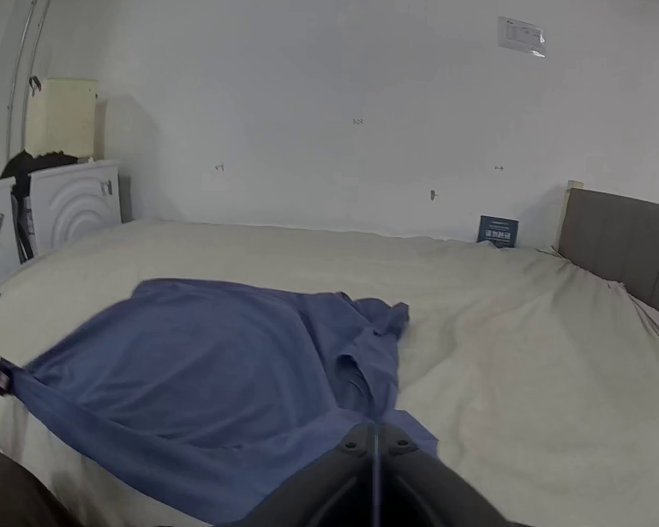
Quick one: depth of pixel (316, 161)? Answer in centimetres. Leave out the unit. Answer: 130.6
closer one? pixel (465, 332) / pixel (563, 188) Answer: pixel (465, 332)
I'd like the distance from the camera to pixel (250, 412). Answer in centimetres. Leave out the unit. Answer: 30.9
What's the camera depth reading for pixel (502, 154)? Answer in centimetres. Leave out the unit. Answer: 112.3
